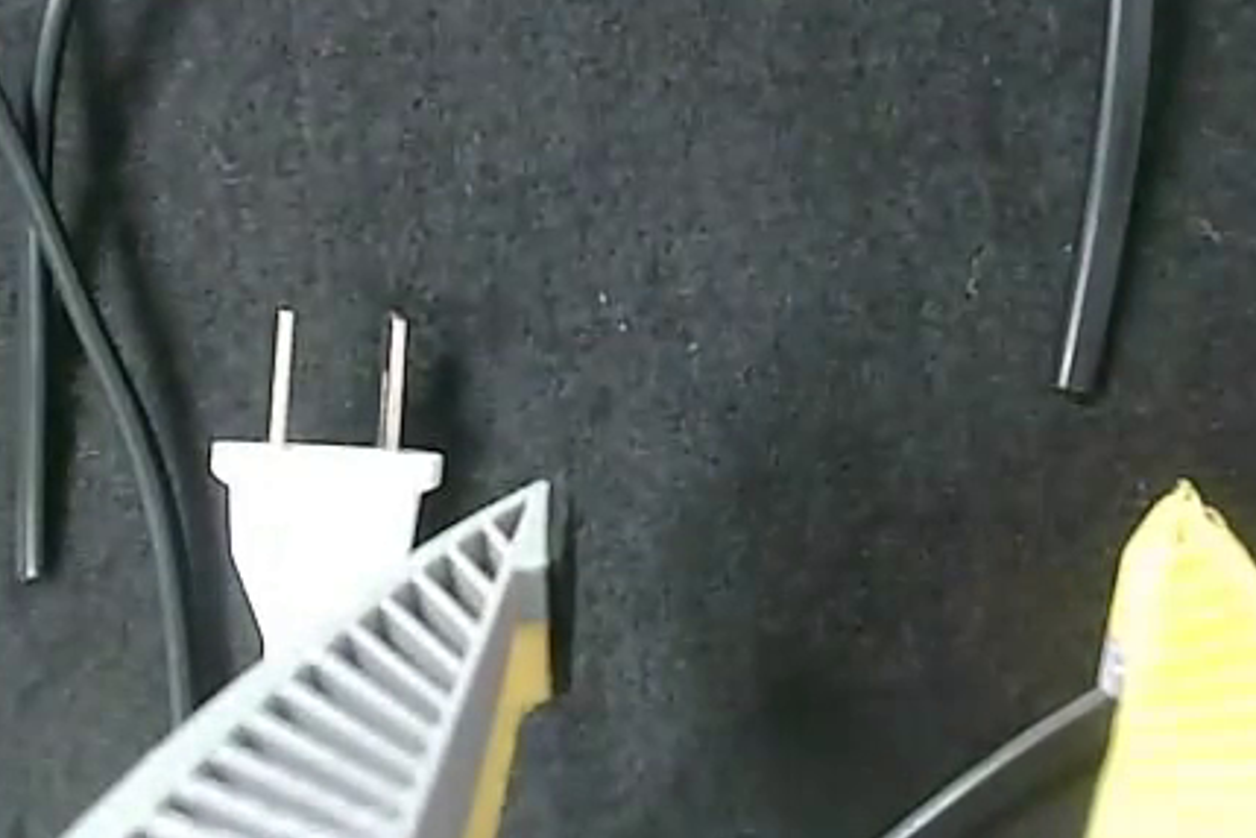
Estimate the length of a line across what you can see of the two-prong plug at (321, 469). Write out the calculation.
Real size ≈ 1.9 cm
Edge pixels: (226, 494), (401, 449)
Size in pixels = √((401 - 226)² + (494 - 449)²) = 181 px
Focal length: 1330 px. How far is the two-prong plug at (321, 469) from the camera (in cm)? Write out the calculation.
Depth = focal length · real size / size in pixels = 1330 · 1.9 / 181 = 14.0 cm
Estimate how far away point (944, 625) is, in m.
0.138
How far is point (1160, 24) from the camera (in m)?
0.146
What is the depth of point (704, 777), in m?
0.141
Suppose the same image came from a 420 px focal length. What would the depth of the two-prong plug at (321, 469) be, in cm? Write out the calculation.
Depth = focal length · real size / size in pixels = 420 · 1.9 / 181 = 4.4 cm
